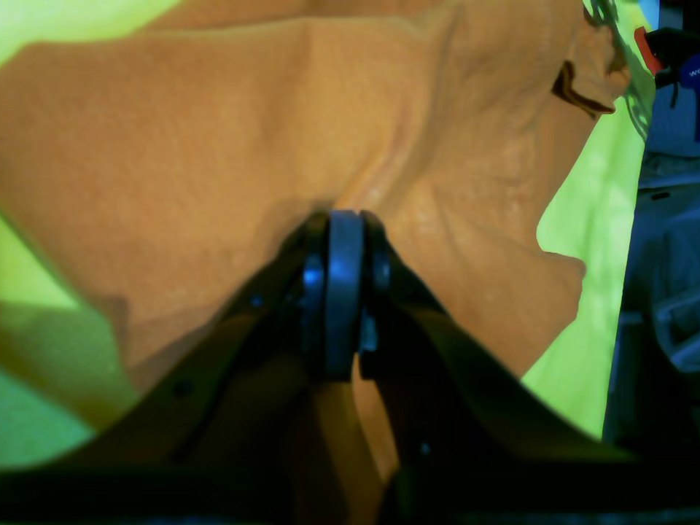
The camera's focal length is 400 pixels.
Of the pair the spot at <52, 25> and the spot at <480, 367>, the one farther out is the spot at <52, 25>.
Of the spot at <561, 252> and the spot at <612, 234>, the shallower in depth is the spot at <561, 252>.
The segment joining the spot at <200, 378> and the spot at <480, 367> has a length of 48mm.
